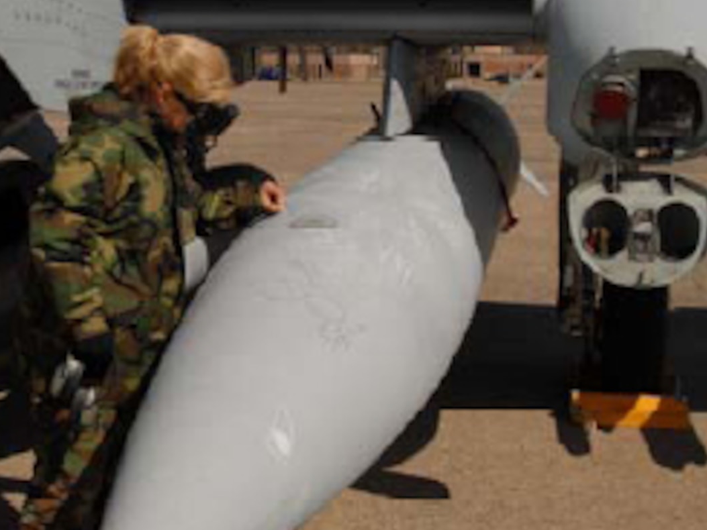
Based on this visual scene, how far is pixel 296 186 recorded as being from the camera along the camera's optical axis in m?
4.52

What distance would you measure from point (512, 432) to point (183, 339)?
2.40 meters

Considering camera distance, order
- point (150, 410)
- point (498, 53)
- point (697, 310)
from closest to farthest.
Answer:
1. point (150, 410)
2. point (697, 310)
3. point (498, 53)

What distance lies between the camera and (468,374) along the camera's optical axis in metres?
6.14

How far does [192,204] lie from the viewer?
348 centimetres

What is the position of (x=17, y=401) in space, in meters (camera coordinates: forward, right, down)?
(5.52, -1.66, 0.67)

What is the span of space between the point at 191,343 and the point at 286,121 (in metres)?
21.6

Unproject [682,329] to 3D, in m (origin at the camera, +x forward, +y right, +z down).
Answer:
(7.18, 2.03, 0.39)

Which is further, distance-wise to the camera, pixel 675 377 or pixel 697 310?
pixel 697 310

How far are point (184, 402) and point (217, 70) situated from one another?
3.17 feet

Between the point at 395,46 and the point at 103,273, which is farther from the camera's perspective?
the point at 395,46

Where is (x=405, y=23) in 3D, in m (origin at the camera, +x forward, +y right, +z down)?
(5.24, 0.24, -1.12)

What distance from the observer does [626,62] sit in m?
4.13

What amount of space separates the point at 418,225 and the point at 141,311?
1.27 m

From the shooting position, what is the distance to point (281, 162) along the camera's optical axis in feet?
53.9

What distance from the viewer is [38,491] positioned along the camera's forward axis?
10.3 feet

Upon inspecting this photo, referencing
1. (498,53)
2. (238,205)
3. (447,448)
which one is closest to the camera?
(238,205)

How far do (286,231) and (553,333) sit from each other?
360 centimetres

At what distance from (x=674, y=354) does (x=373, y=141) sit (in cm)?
251

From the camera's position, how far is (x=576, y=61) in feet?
14.0

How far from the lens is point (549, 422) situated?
5.37 metres

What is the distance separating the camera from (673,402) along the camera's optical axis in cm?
535

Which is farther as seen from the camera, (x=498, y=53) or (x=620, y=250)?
(x=498, y=53)
